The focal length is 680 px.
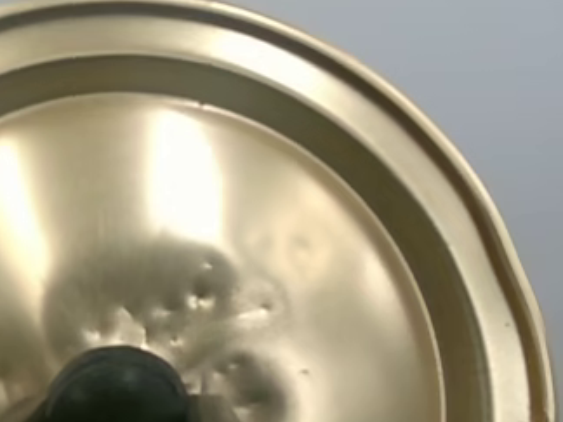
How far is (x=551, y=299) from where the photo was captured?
1.429 ft

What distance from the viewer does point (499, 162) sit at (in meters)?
0.409

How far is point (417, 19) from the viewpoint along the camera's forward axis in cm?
40.3

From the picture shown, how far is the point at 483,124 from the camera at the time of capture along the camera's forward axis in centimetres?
40.5

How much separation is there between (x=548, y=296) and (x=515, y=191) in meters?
0.072

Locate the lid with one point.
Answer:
(117, 188)

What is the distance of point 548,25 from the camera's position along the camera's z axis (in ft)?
1.350

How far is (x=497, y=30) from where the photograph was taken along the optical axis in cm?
40.8

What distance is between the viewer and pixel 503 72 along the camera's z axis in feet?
1.335

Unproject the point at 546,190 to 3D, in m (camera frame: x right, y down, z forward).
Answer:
(0.154, -0.011, 0.419)

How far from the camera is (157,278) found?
141 mm

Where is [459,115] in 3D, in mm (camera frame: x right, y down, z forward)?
(99, -53, 402)
